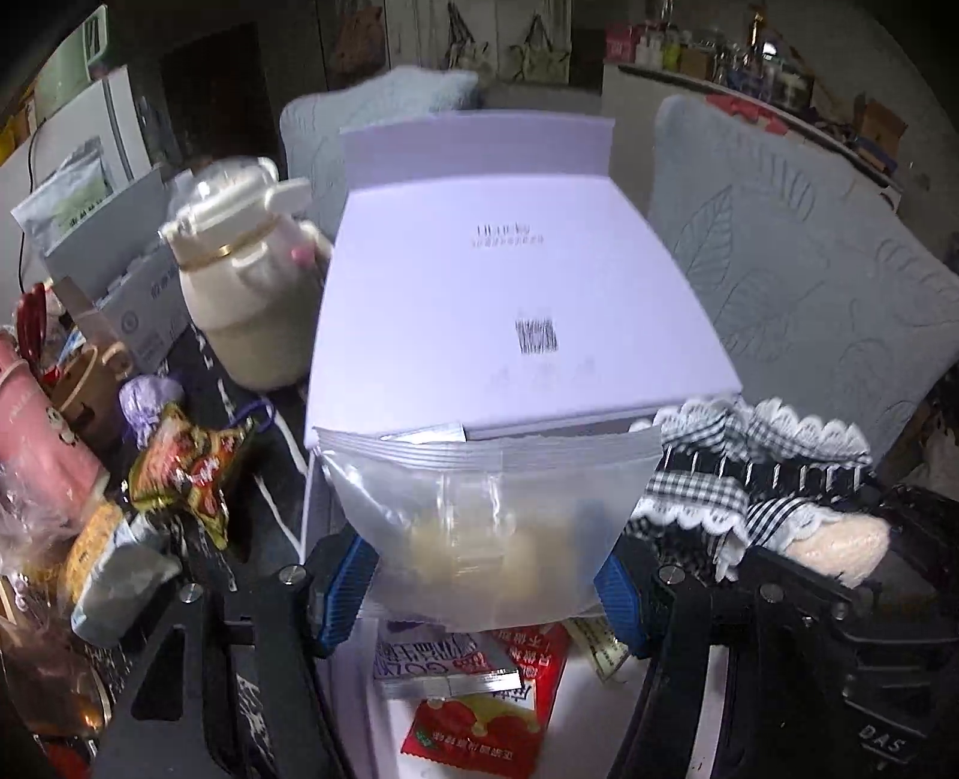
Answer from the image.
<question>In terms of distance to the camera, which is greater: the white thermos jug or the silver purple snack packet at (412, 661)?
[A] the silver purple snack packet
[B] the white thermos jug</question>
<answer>B</answer>
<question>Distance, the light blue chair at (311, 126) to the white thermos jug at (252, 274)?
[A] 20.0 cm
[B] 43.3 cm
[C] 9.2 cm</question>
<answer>B</answer>
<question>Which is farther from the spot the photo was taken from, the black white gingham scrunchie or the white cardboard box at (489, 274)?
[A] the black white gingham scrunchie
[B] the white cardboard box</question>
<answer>B</answer>
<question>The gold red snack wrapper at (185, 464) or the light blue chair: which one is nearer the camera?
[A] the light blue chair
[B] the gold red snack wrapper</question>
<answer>B</answer>
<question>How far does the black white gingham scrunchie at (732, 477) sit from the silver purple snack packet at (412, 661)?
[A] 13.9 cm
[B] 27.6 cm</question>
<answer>A</answer>
